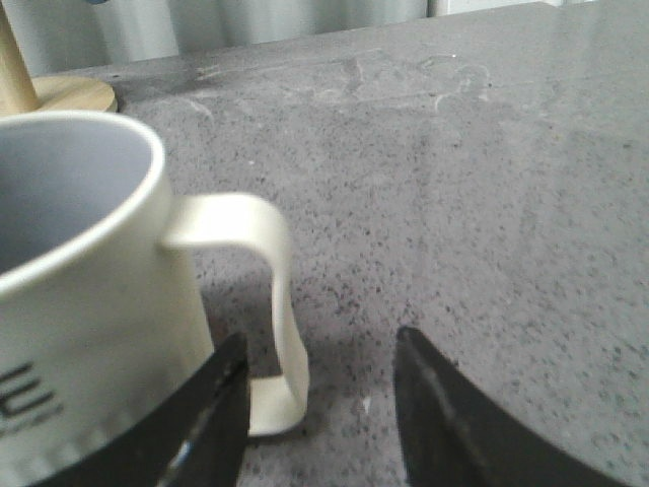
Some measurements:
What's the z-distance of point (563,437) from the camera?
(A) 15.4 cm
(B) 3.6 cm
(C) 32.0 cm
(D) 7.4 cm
A
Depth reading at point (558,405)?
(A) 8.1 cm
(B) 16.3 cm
B
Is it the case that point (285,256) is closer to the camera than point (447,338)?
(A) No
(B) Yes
B
